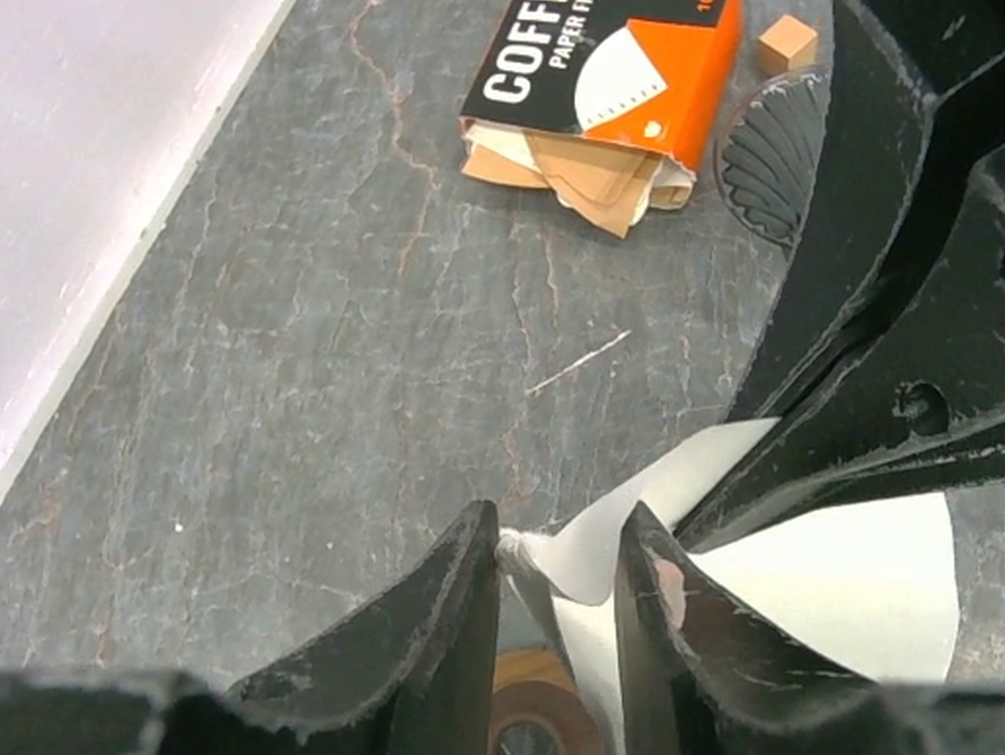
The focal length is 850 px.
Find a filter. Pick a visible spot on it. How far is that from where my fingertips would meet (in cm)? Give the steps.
Where the fingertips would meet: pixel (553, 519), depth ≈ 14.9 cm
Filter: pixel (616, 83), depth ≈ 47.7 cm
Forward = object depth - fingertip depth = 47.7 - 14.9 = 32.8 cm
Right of the fingertips ≈ 3.1 cm
Down from the fingertips ≈ -20.5 cm
Distance = √(forward² + right² + down²) = √(32.8² + 3.1² + (-20.5)²) = 38.8 cm
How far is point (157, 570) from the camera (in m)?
0.485
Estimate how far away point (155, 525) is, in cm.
49.4
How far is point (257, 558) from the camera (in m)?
0.476
